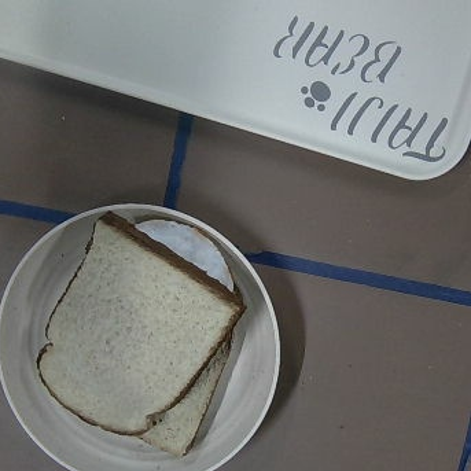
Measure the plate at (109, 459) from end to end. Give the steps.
Real size ≈ 19.9 cm
Edge pixels: (35, 244), (240, 449)
Apparent size = √((240 − 35)² + (449 − 244)²) = 290 px
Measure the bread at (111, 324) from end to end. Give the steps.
Real size ≈ 10.3 cm
Edge pixels: (65, 294), (196, 380)
Apparent size = √((196 − 65)² + (380 − 294)²) = 157 px
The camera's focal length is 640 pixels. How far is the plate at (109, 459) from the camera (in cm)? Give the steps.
Depth = focal length × real size / apparent size = 640 × 19.9 / 290 = 43.9 cm
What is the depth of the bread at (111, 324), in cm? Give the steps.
Depth = focal length × real size / apparent size = 640 × 10.3 / 157 = 42.0 cm
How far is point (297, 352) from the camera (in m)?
0.459
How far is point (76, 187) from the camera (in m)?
0.460
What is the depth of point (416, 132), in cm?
43.7
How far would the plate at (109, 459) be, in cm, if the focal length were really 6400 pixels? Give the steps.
Depth = focal length × real size / apparent size = 6400 × 19.9 / 290 = 439.2 cm
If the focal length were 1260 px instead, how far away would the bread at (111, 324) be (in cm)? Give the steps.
Depth = focal length × real size / apparent size = 1260 × 10.3 / 157 = 82.7 cm
